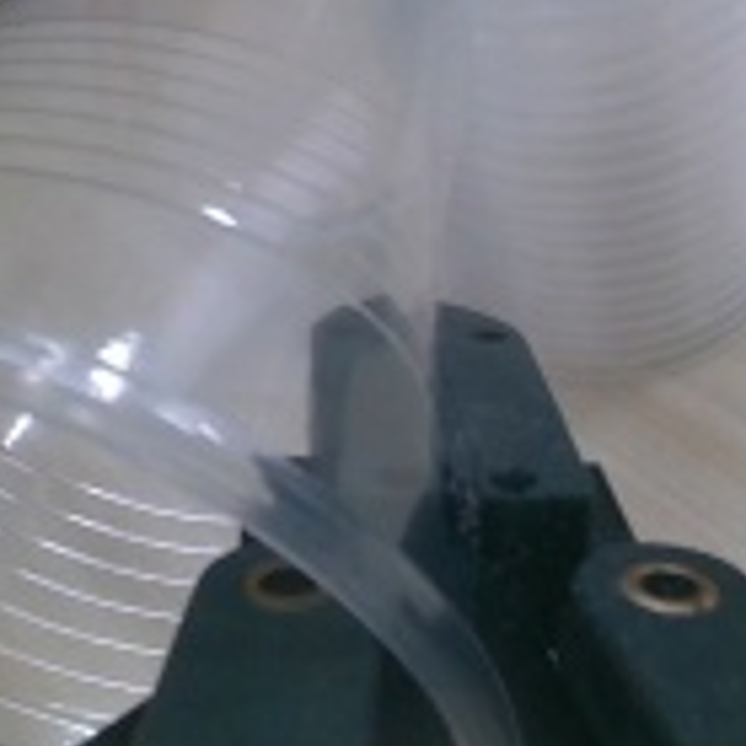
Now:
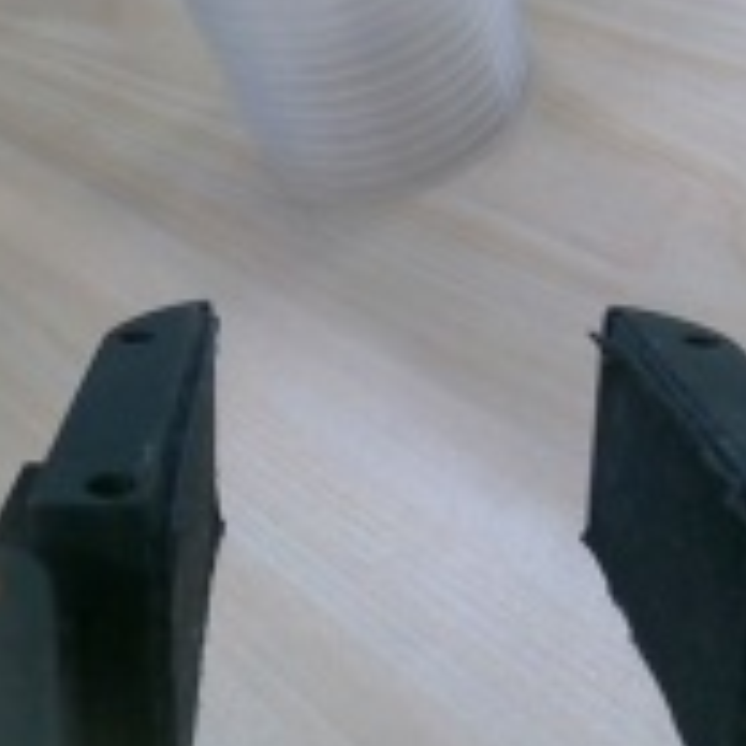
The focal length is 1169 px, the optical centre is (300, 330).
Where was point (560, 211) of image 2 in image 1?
out of view
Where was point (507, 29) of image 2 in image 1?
out of view
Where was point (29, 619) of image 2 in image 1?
on the gripper
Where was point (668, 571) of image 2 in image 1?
on the gripper
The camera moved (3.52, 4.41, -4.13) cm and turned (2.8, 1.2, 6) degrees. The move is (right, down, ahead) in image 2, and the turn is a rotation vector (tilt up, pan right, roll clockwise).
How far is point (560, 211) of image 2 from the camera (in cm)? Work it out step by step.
Match in image 1: out of view, so can't triangulate
Depth by eye ≈ 24.3 cm
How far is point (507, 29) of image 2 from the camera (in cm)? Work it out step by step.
Match in image 1: out of view, so can't triangulate
Depth by eye ≈ 25.5 cm
